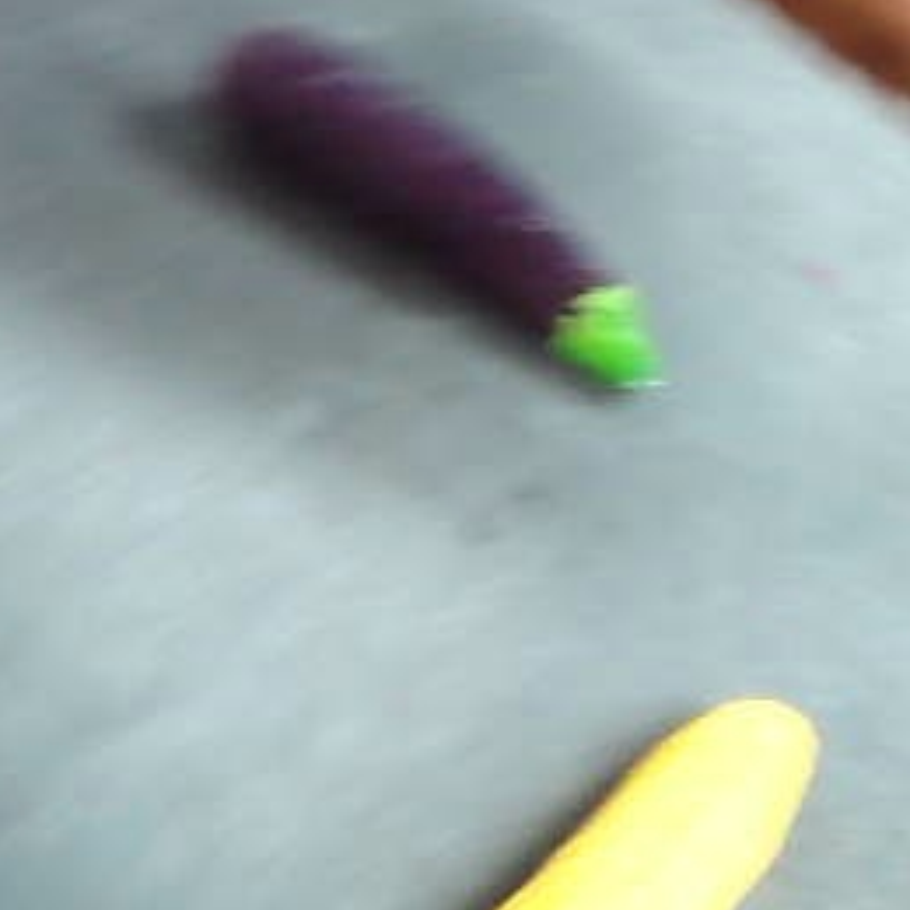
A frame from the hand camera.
Is the eggplant narrow enough relative to a 1 inch gripper opening? (yes/no)
Answer:
No.
Which way, right or left, should the eggplant be shifted to be centred horizontally in the image?
Answer:
Right.
